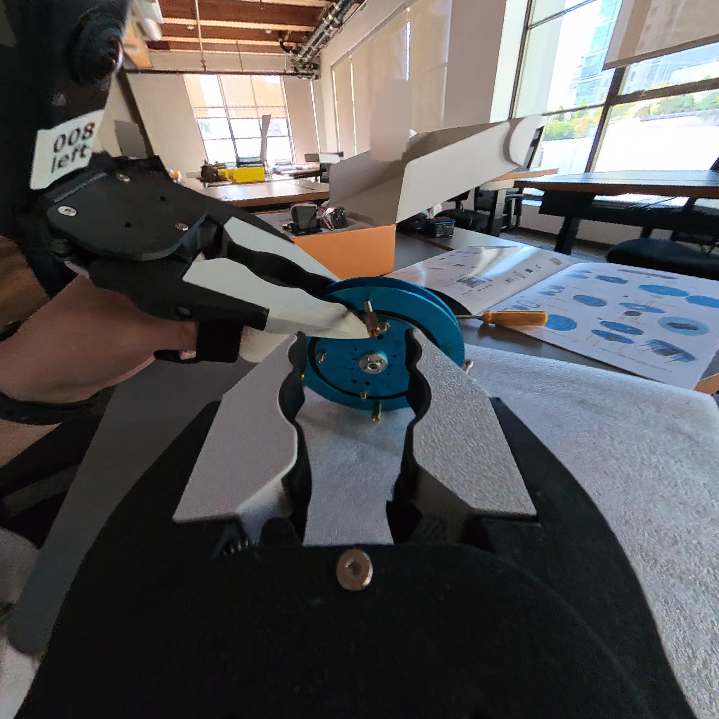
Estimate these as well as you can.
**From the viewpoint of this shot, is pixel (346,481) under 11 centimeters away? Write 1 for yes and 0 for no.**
0

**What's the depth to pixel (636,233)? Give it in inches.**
107.5 inches

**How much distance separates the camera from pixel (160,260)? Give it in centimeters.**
14.0 centimeters

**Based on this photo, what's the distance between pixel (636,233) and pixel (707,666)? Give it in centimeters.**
374.1 centimeters

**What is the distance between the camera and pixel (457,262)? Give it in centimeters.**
54.9 centimeters

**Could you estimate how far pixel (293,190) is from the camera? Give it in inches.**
62.9 inches

